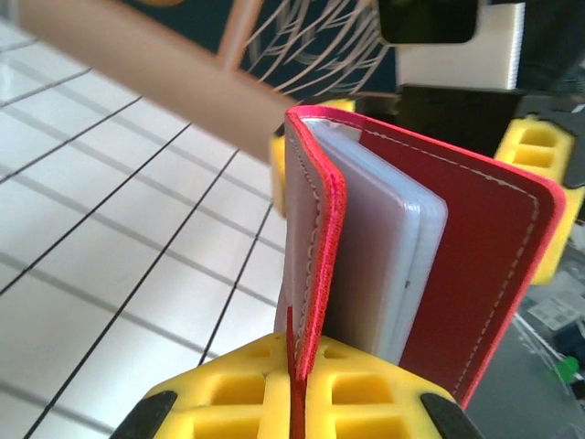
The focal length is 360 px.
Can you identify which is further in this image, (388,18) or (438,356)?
(388,18)

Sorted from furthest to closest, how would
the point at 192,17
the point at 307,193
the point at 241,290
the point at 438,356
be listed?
the point at 192,17
the point at 241,290
the point at 438,356
the point at 307,193

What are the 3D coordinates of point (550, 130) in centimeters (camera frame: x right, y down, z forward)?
(8.9, -3.1, 12.2)

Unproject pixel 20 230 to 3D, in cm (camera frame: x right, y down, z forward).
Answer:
(-29.4, 1.0, 38.9)

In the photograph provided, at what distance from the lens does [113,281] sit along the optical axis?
0.397 metres

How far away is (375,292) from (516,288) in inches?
1.38

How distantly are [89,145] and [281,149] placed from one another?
1.568ft

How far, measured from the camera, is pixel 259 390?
0.070 meters

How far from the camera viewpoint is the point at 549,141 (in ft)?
0.399

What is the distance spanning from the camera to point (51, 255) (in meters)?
0.385

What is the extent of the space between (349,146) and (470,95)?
0.096m

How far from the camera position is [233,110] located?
709mm

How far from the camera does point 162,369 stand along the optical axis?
0.356 meters

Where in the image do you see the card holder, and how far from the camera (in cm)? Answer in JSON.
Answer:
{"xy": [315, 274], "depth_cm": 6.0}

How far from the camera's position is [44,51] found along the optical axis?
2.060ft

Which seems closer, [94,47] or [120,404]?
[120,404]

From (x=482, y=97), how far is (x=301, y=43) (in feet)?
1.758

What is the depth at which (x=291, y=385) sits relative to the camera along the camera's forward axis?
0.068 m
